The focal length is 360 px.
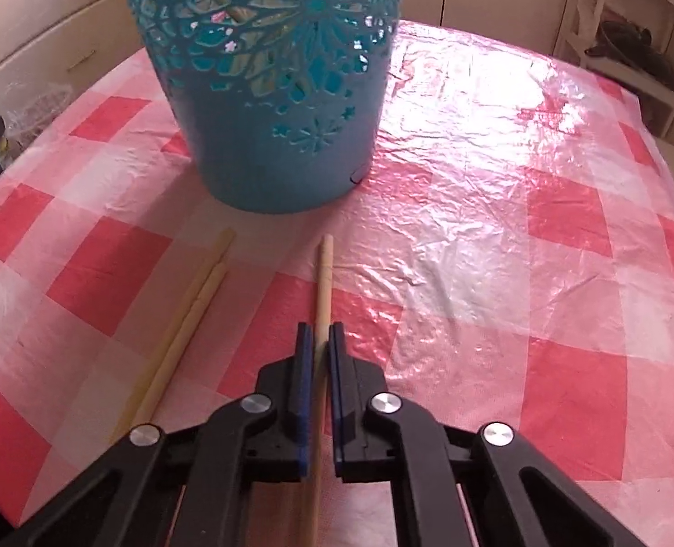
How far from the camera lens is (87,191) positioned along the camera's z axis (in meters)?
0.176

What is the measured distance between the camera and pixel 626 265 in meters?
0.145

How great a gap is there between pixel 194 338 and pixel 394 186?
4.70 inches

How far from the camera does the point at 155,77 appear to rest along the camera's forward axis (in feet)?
0.811

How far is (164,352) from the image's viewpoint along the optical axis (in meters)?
0.126

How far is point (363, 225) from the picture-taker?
0.535ft

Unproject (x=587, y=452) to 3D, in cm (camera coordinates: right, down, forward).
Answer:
(9.6, 7.1, 9.9)

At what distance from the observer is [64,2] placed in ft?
2.025

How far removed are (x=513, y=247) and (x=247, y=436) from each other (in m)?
0.141

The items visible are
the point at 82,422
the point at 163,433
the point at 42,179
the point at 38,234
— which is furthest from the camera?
the point at 42,179

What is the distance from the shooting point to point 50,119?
22.67 inches

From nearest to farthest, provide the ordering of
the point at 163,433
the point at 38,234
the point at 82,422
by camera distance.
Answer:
the point at 163,433
the point at 82,422
the point at 38,234

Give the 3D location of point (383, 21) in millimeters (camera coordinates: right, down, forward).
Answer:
(18, -90, 104)

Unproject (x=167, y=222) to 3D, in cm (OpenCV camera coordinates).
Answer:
(-8.5, -2.4, 16.3)

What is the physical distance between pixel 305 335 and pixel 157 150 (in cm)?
16.5

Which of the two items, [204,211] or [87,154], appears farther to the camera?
[87,154]

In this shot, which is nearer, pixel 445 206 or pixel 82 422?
pixel 82 422

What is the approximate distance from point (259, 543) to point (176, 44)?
6.50 inches

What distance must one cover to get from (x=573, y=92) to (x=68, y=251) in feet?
1.329

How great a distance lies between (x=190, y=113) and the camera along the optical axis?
0.394ft

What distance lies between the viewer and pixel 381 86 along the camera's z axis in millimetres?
135

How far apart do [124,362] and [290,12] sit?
0.459ft

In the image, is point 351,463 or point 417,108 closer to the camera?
point 351,463
